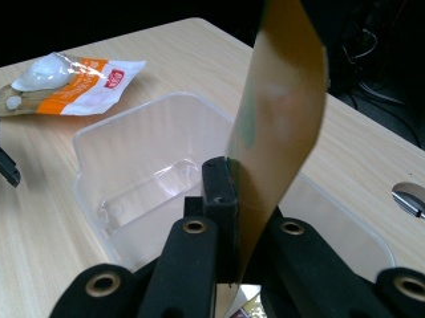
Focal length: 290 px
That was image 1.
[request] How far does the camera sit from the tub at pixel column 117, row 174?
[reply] 29.6 cm.
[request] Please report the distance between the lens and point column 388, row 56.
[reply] 154.4 cm.
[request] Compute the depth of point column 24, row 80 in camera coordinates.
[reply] 40.0 cm.
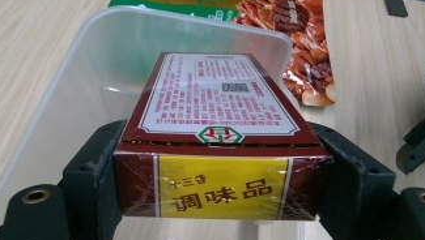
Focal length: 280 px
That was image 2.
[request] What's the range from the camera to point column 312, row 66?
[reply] 28.5 cm.
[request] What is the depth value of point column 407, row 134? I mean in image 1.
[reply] 142.3 cm.
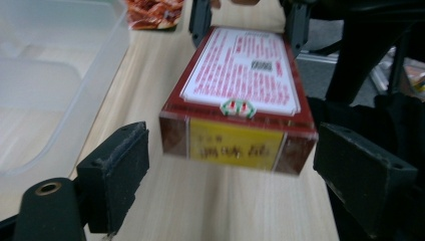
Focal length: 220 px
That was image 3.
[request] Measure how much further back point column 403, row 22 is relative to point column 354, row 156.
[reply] 25.9 cm.
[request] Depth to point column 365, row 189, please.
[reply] 7.0 cm.
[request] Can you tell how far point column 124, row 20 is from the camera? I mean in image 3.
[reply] 25.0 cm.
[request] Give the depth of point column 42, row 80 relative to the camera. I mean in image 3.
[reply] 18.4 cm.
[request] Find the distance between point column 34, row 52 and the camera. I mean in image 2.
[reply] 25.6 cm.
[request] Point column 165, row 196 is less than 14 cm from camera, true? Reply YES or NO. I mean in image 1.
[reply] NO.
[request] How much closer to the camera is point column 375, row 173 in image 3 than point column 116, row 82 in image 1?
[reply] 34.9 cm.
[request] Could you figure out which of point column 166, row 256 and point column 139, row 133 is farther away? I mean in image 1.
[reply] Point column 139, row 133.
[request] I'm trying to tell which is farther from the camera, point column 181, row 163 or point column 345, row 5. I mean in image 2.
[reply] Point column 345, row 5.
